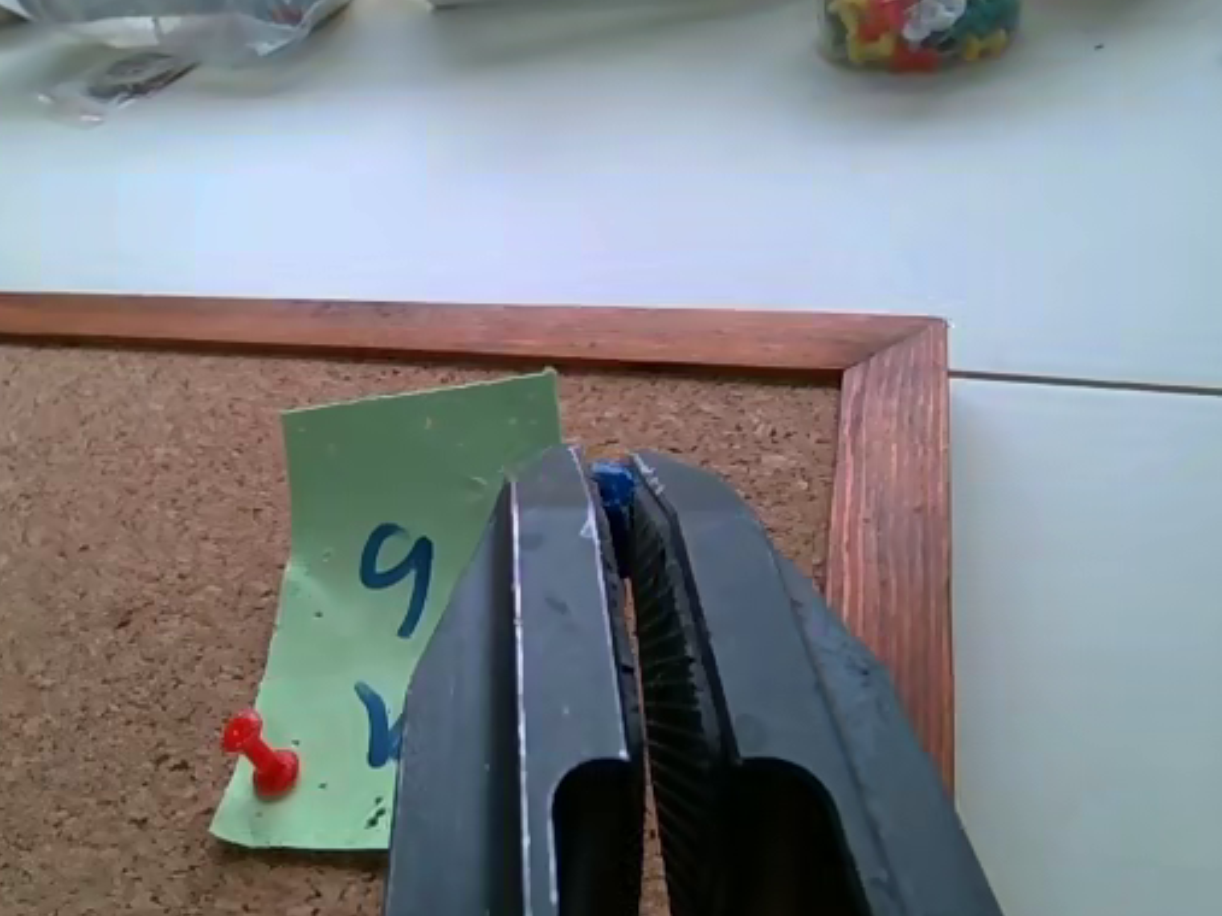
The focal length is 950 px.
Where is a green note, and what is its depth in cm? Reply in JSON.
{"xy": [398, 473], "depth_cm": 16.4}
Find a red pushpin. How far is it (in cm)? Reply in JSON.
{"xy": [275, 767], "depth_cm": 13.9}
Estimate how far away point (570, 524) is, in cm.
7.9
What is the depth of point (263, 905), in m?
0.128
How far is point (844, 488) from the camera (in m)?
0.159
